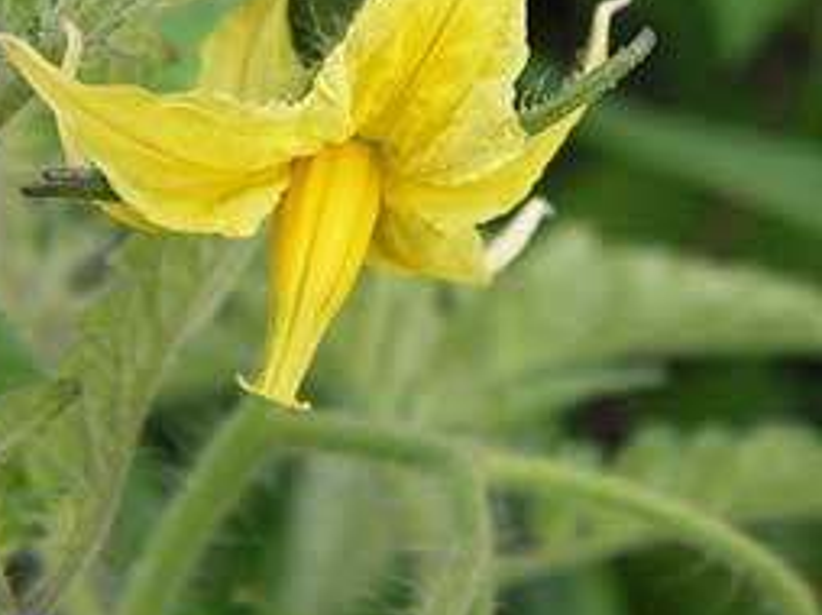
Operator: Along the viewing direction, how far away is the yellow tomato flower @ x=341, y=127, in centimeters? A rough figure will do.
Robot: 16 cm
